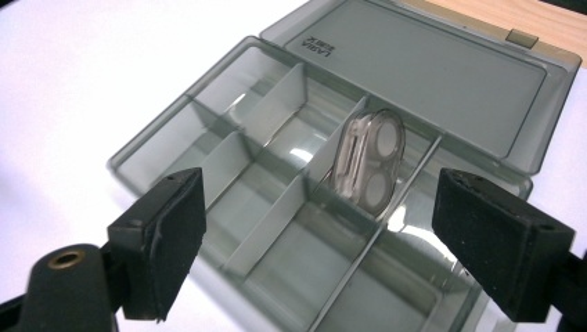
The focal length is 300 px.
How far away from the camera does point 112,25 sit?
0.30m

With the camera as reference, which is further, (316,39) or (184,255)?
(316,39)

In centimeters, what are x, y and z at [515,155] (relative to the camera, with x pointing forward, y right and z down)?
(18.7, 13.9, -0.6)

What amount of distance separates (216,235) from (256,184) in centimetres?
4.2

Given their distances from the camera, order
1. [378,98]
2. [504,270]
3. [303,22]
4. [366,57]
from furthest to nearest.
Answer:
1. [303,22]
2. [366,57]
3. [378,98]
4. [504,270]

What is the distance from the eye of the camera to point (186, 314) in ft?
0.57

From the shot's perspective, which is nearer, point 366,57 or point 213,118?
point 213,118

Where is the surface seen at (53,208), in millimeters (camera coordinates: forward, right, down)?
(211, -169, 30)

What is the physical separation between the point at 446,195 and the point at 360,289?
0.10m

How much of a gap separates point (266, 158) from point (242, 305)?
8.8cm

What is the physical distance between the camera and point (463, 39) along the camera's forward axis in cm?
24.4

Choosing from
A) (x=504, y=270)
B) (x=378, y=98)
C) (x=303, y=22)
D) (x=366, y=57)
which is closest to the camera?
(x=504, y=270)

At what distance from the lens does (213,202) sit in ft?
0.66

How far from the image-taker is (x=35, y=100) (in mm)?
259

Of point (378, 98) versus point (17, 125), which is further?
point (17, 125)

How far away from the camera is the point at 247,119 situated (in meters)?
0.18

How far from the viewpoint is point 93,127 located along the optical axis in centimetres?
24.0

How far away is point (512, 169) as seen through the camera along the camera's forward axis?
157 mm

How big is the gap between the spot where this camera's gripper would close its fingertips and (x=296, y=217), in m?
0.09

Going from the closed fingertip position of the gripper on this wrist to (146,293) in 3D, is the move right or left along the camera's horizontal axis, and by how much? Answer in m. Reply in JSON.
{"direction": "left", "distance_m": 0.040}

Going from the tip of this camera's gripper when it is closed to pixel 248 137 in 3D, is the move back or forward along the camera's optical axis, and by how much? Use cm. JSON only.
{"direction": "forward", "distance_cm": 6.5}

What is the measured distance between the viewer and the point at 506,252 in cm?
6.8

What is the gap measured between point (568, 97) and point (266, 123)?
21.9cm

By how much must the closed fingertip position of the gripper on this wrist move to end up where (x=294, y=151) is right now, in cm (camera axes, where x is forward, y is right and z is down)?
(10.3, -0.8, -1.7)

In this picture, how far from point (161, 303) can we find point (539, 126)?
0.791ft

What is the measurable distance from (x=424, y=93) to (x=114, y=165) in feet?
0.70

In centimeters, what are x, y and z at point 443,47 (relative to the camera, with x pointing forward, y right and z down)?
(24.1, 12.2, -9.5)
